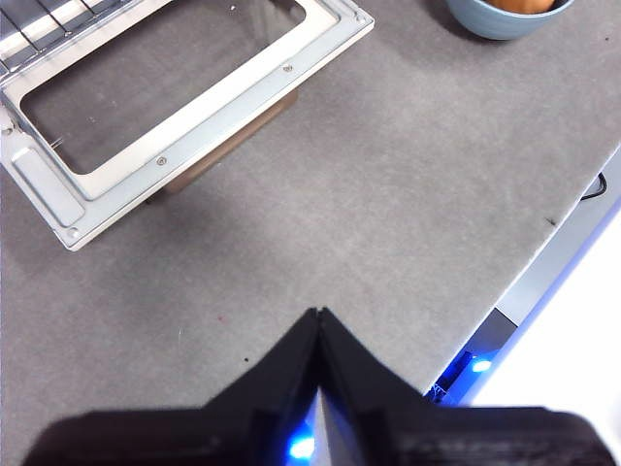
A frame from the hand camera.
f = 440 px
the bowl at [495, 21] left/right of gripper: Right.
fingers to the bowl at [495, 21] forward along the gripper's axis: 12in.
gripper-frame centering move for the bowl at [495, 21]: 6in right and 4in up.
